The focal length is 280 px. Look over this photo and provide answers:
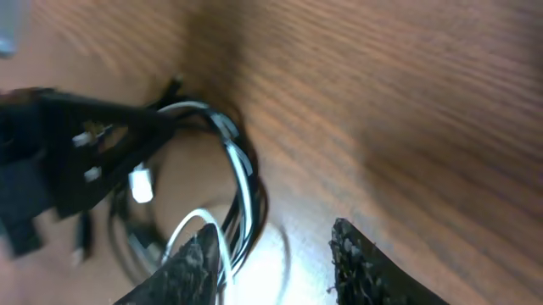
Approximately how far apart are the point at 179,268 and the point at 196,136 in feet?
0.538

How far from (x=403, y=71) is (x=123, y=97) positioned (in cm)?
23.8

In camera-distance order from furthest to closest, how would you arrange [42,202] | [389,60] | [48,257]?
[48,257] → [389,60] → [42,202]

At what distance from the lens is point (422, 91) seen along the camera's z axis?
165 millimetres

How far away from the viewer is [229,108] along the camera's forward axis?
214 mm

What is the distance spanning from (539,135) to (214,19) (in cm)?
23.2

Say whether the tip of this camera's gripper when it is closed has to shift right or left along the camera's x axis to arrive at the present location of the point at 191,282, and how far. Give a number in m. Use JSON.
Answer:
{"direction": "left", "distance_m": 0.017}

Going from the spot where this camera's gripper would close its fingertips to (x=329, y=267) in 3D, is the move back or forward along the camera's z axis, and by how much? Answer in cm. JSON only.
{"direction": "forward", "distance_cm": 7.5}

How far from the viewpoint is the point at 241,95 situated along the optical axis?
212mm

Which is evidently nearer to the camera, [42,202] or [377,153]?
[42,202]

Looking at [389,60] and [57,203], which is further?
[389,60]

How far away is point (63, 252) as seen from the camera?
0.258 metres

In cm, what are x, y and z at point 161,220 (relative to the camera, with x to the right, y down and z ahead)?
(-8.7, 5.6, 22.2)

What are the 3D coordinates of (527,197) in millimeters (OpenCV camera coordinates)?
(132, 24, 140)

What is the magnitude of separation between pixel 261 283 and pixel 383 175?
0.347 ft

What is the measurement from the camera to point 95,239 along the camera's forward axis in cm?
24.5

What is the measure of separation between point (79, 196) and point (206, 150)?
90 mm

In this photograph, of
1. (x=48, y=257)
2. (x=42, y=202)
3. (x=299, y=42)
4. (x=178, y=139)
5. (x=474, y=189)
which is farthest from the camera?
(x=48, y=257)

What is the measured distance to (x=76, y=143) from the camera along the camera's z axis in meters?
0.143

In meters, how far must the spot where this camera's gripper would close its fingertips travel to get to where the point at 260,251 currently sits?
0.099

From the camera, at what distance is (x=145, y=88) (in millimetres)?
250

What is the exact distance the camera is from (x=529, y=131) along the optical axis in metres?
0.143

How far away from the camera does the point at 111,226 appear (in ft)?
0.789

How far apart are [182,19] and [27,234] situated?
202mm

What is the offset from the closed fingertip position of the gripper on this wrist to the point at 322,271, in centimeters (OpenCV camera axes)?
(3.4, 4.0, 7.6)

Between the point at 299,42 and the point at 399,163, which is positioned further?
the point at 299,42

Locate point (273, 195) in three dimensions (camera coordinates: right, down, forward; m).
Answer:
(0.003, 0.030, 0.190)
